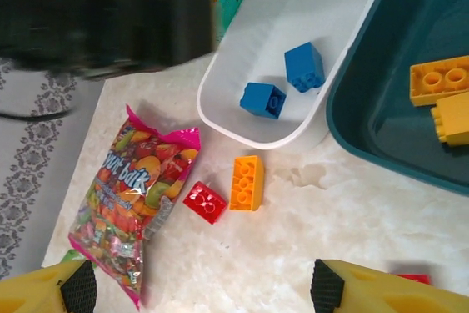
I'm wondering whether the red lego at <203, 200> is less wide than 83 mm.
Yep.

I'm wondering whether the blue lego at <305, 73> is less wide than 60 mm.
Yep.

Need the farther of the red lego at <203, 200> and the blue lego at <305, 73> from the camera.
The red lego.

